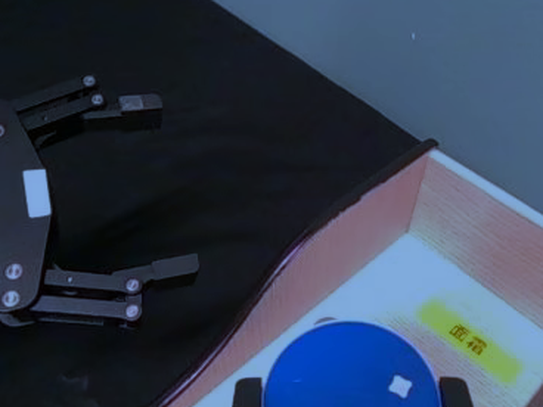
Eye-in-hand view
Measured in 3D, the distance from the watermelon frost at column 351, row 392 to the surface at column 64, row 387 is 8.6 inches.
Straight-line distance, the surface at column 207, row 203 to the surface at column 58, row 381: 6.2 inches.
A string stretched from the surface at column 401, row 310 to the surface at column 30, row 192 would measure 6.4 inches.
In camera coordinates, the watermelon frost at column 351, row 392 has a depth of 6.2 inches.
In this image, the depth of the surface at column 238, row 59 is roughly 22.1 inches.
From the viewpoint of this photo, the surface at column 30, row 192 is 9.2 inches away.
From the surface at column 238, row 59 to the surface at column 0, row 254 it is 15.0 inches.
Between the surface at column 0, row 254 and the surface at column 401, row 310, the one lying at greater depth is the surface at column 401, row 310.
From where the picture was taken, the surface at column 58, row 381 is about 12.9 inches away.
